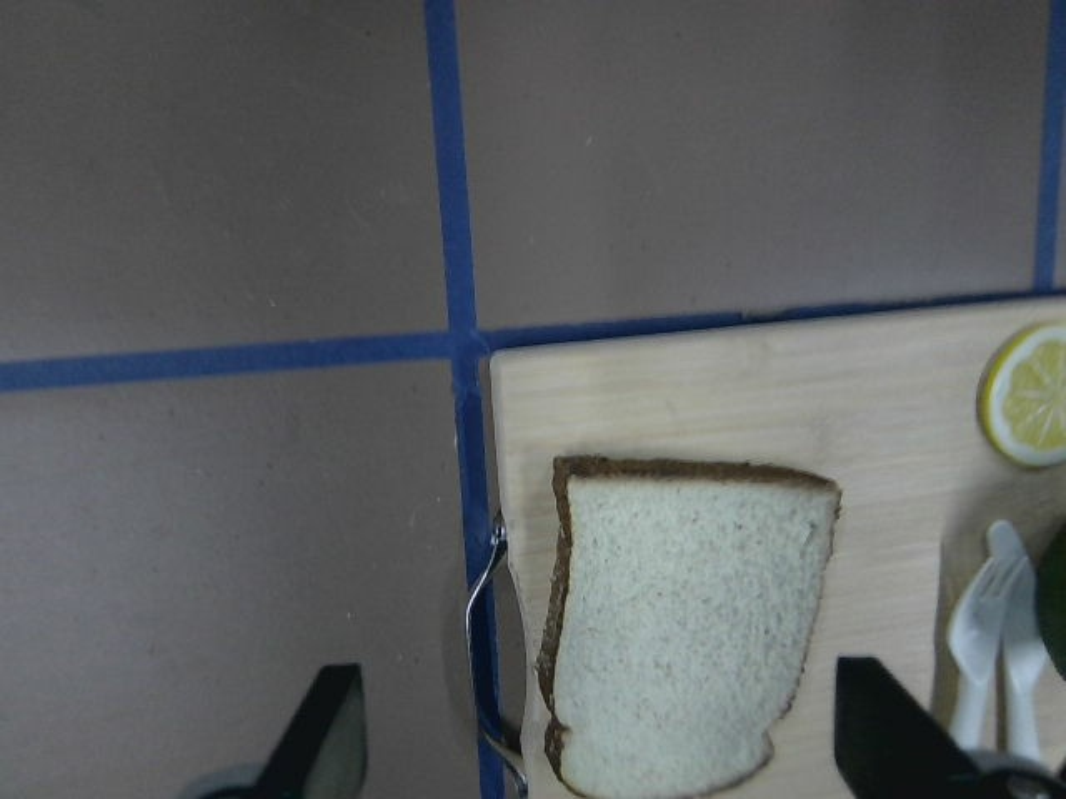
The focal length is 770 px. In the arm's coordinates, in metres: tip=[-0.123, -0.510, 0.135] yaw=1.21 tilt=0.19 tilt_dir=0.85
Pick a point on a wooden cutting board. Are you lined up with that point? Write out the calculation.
Wooden cutting board: pixel (860, 400)
Going straight down, the gripper lands at: (513, 511)
Offset right in the image ≈ 0.133 m
Offset up in the image ≈ 0.035 m
Image right, in the arm's axes = (cos(yaw), sin(yaw)) = (cos(1.21), sin(1.21)) = (0.353, 0.936)
Image up, in the arm's axes = (-sin(yaw), cos(yaw)) = (-0.936, 0.353)
Move = offset right * image right + offset up * image up = 0.133 * (0.353, 0.936) + 0.035 * (-0.936, 0.353) = (0.014, 0.137) m
Target = tip + move = (-0.123, -0.510) + (0.014, 0.137) = (-0.109, -0.373) m
Length of the move = sqrt(0.014^2 + 0.137^2) = 0.138 m
Lined up (within 0.02 m)? 0.138 >= 0.02, so no
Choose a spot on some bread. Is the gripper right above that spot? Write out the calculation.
Bread: pixel (687, 581)
Going straight down, the gripper lands at: (513, 511)
Offset right in the image ≈ 0.063 m
Offset up in the image ≈ -0.029 m
Image right, in the arm's axes = (cos(yaw), sin(yaw)) = (cos(1.21), sin(1.21)) = (0.353, 0.936)
Image up, in the arm's axes = (-sin(yaw), cos(yaw)) = (-0.936, 0.353)
Move = offset right * image right + offset up * image up = 0.063 * (0.353, 0.936) + (-0.029) * (-0.936, 0.353) = (0.049, 0.049) m
Target = tip + move = (-0.123, -0.510) + (0.049, 0.049) = (-0.074, -0.461) m
Length of the move = sqrt(0.049^2 + 0.049^2) = 0.069 m
Lined up (within 0.02 m)? 0.069 >= 0.02, so no
